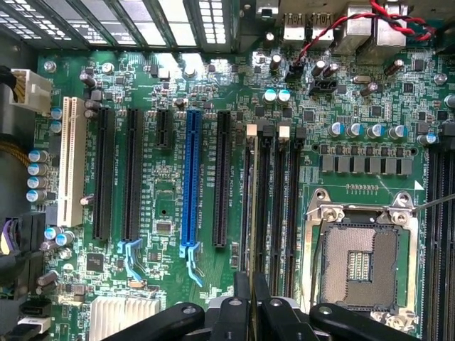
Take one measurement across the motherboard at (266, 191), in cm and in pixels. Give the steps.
Physical size ≈ 27.3 cm
Opposite edges: (28, 194), (427, 190)
Apparent size = √((427 - 28)² + (194 - 190)²) = 399 px
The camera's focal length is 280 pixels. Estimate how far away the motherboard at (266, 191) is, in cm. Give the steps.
Distance from the camera = focal length · physical size / apparent size = 280 · 27.3 / 399 = 19.2 cm
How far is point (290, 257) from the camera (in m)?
0.190
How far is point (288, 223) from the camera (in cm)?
19.1
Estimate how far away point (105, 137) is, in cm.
19.0
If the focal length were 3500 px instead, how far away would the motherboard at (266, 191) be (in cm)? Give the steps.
Distance from the camera = focal length · physical size / apparent size = 3500 · 27.3 / 399 = 239.5 cm
